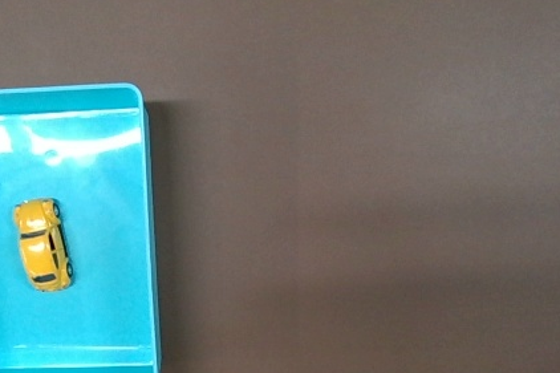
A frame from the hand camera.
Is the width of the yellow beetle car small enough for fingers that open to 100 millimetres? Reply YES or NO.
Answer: YES
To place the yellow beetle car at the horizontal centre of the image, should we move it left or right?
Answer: right
